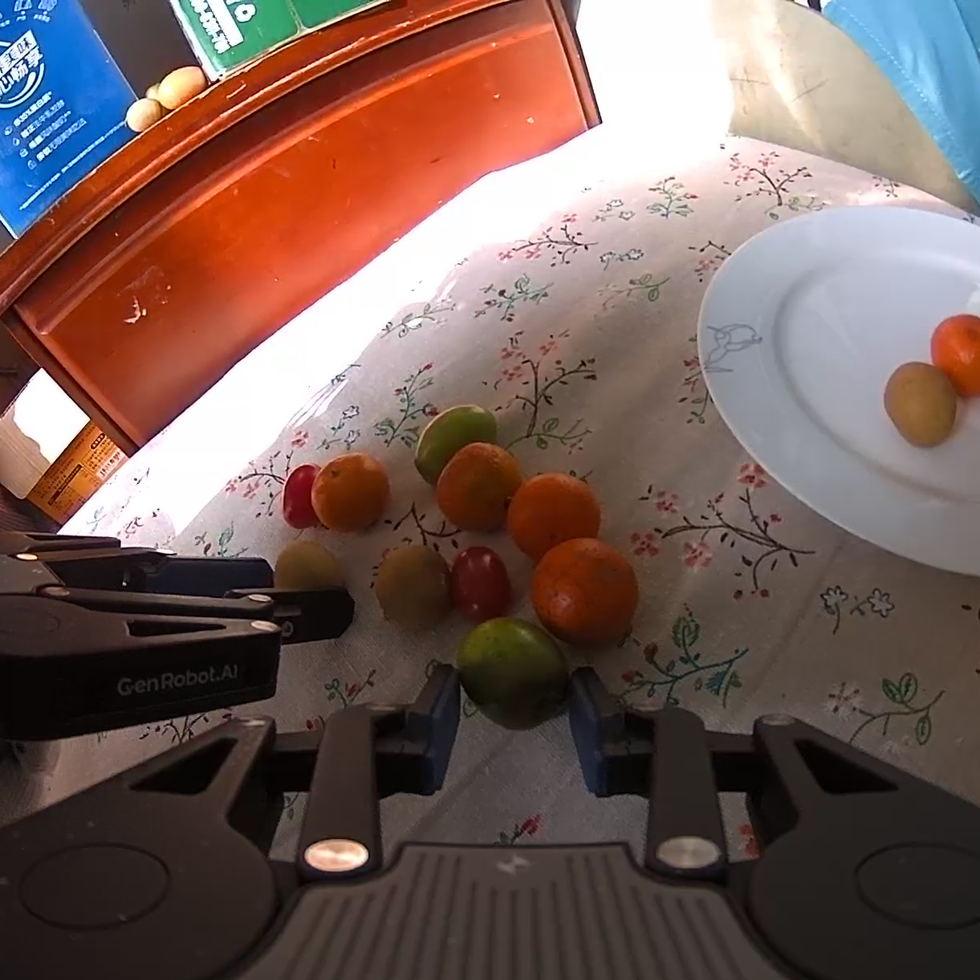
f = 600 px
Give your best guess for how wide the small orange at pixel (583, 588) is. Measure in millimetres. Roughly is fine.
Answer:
31mm.
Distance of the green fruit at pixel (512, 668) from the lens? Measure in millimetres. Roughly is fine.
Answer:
140mm.
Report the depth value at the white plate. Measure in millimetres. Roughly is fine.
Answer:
223mm.
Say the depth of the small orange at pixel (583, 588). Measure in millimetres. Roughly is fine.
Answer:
167mm.
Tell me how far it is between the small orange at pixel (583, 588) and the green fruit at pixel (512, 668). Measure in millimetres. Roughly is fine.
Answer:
37mm.
